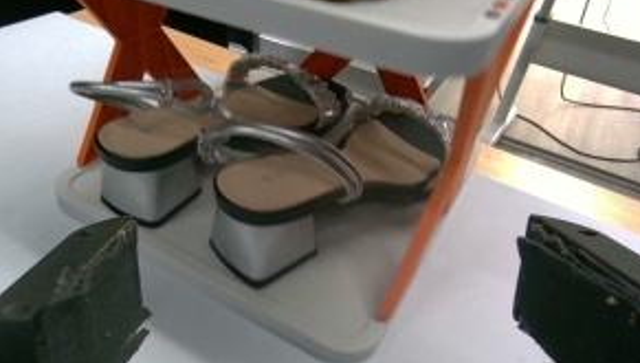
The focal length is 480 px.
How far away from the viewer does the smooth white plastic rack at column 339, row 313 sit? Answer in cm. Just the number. 26
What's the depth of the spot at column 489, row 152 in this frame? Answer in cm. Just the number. 45
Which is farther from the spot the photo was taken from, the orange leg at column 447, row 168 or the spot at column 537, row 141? spot at column 537, row 141
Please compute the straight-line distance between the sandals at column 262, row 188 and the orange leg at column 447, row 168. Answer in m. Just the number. 0.10
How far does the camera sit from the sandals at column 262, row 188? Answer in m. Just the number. 0.26
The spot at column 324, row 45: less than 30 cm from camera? yes
